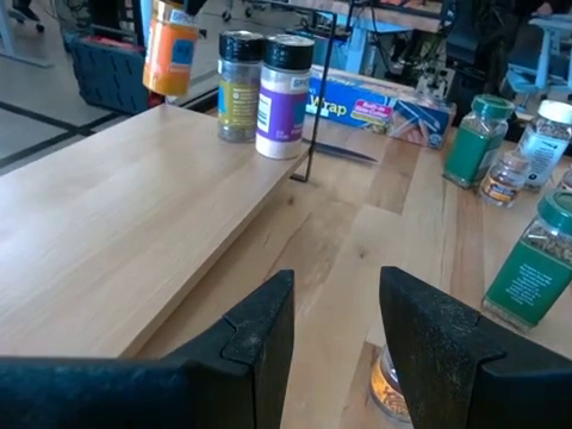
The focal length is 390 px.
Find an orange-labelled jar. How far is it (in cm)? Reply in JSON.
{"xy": [169, 48], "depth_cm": 37.5}
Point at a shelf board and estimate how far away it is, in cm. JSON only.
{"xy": [93, 215], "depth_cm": 28.6}
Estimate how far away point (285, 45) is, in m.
0.339
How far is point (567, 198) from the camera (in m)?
0.271
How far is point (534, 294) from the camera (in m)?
0.283
